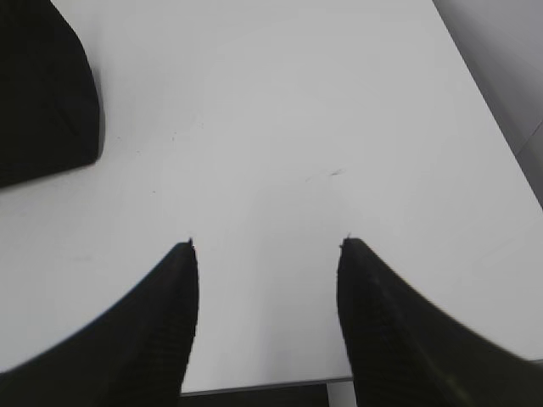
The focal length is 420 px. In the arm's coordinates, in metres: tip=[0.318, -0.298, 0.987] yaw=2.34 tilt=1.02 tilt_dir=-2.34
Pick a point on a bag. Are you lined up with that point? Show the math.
Bag: at (42, 93)
Spot straight below the gripper: (279, 389)
Error right in the picture ~ -0.179 m
Error up in the picture ~ 0.201 m
Picture right, in the arm's axes = (cos(yaw), sin(yaw)) = (cos(2.34), sin(2.34)) = (-0.696, 0.718)
Picture up, in the arm's axes = (-sin(yaw), cos(yaw)) = (-0.718, -0.696)
Move = error right * picture right + error up * picture up = -0.179 * (-0.696, 0.718) + 0.201 * (-0.718, -0.696) = (-0.020, -0.268) m
Target = tip + move = (0.318, -0.298) + (-0.020, -0.268) = (0.298, -0.566) m
Distance to move = sqrt((-0.020)**2 + (-0.268)**2) = 0.269 m
Lined up (within 0.02 m)? 0.269 >= 0.02, so no
